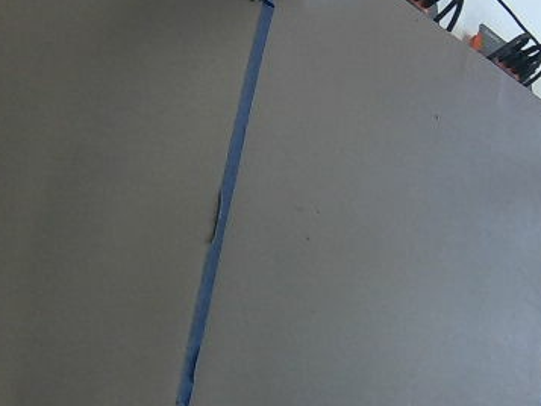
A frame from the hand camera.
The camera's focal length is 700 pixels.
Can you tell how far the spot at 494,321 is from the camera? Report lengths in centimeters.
61.2 cm

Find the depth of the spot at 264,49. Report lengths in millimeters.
472 mm

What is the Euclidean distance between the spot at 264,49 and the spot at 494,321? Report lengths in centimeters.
32.0 cm

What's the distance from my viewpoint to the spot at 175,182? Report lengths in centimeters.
42.0 cm

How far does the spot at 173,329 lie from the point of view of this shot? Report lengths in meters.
0.411 m

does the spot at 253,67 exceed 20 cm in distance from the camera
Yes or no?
yes

